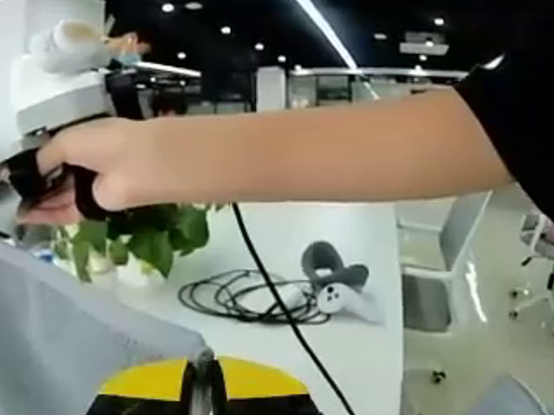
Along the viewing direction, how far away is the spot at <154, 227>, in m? 0.696 metres
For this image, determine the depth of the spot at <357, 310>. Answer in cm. 67.8 centimetres
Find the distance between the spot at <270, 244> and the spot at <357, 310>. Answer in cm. 49.2 centimetres
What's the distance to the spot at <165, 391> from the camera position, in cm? 8.5 centimetres
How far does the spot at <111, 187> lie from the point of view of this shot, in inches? 8.4 inches
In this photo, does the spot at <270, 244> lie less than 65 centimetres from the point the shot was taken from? No
